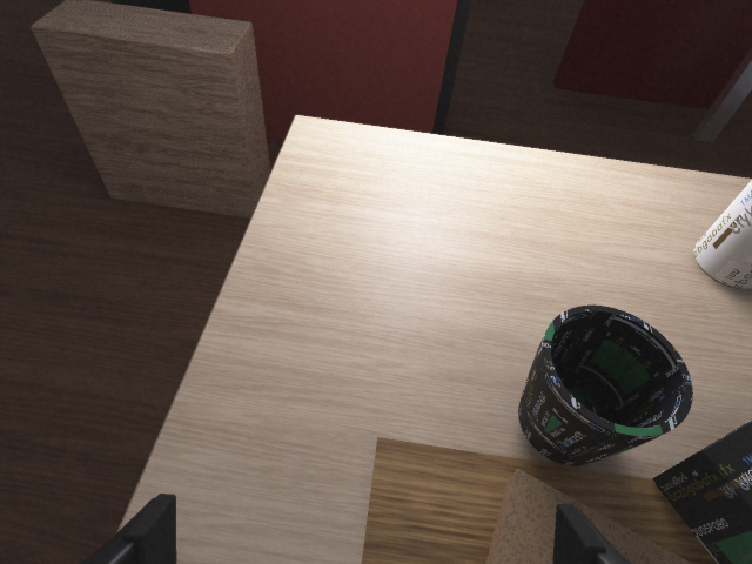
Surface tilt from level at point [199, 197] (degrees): 90°
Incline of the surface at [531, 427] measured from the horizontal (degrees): 81°
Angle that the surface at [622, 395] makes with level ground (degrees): 82°
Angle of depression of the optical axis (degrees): 51°
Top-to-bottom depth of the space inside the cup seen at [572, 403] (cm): 8.4 cm
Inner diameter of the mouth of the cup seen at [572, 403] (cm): 7.9 cm
